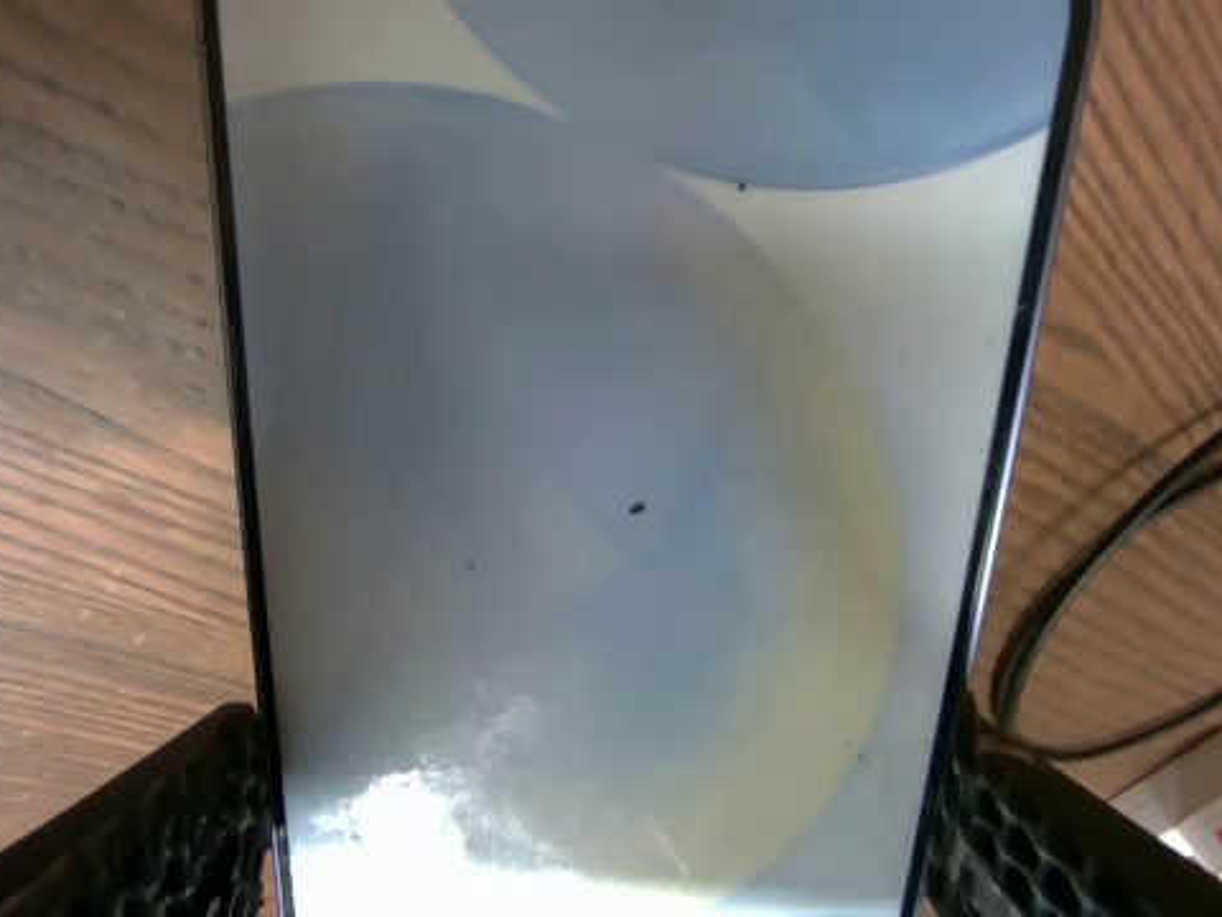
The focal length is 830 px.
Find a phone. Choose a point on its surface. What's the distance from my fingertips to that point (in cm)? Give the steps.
Where the fingertips would meet: at (608, 752), depth ≈ 9.5 cm
Phone: at (640, 233), depth ≈ 7.4 cm
Forward = object depth − fingertip depth = 7.4 − 9.5 = -2.1 cm
Right of the fingertips ≈ 0.3 cm
Down from the fingertips ≈ -5.4 cm
Total distance = √(forward² + right² + down²) = √((-2.1)² + 0.3² + (-5.4)²) = 5.8 cm
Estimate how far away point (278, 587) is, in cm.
8.7
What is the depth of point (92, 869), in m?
0.061
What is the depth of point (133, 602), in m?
0.180
